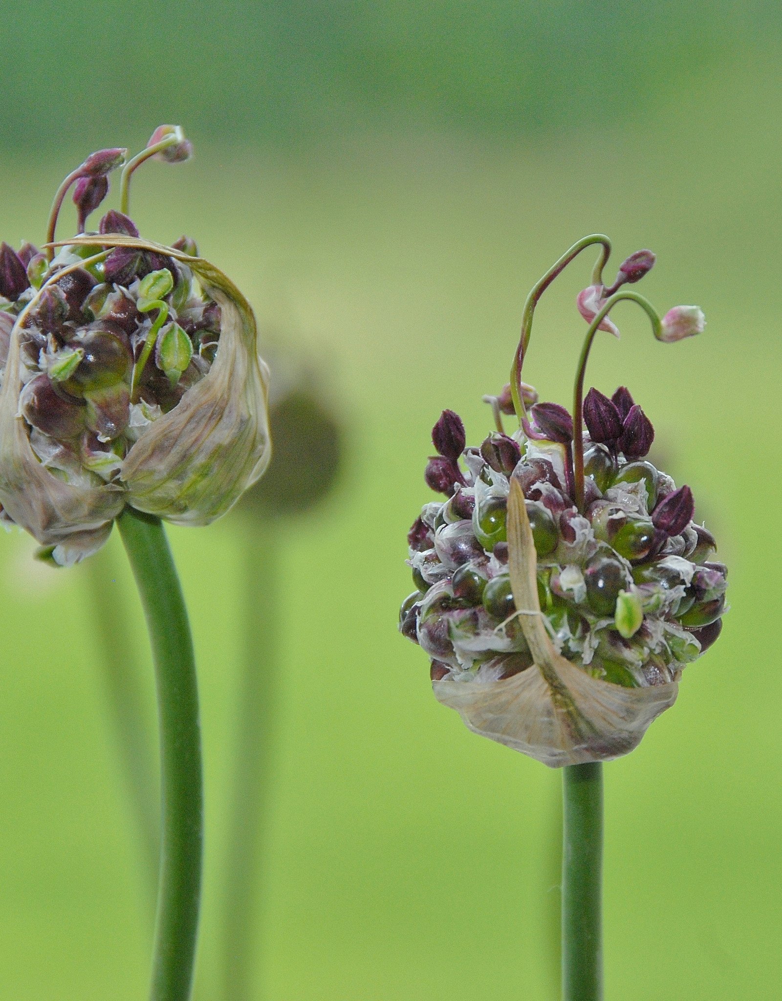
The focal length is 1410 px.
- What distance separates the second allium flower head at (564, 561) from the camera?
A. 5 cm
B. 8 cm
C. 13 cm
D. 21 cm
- C.
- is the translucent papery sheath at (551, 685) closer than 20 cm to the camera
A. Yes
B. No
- A.
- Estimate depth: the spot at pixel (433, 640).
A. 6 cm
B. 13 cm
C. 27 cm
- B.
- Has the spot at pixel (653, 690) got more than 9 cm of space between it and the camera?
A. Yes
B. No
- A.
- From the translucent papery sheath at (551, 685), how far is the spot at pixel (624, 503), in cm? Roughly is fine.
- 2 cm
